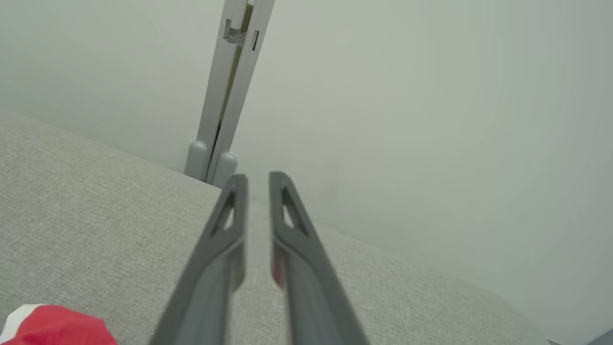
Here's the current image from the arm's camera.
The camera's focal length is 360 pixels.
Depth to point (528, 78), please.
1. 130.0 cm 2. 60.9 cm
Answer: 2. 60.9 cm
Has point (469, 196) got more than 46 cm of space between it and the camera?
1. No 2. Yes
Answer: 2. Yes
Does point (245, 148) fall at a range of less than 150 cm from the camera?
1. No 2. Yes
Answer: 2. Yes
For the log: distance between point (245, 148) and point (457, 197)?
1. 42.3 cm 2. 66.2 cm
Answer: 1. 42.3 cm
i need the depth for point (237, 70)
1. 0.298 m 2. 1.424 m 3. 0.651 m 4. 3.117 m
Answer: 3. 0.651 m
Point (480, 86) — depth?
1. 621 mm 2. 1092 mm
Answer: 1. 621 mm
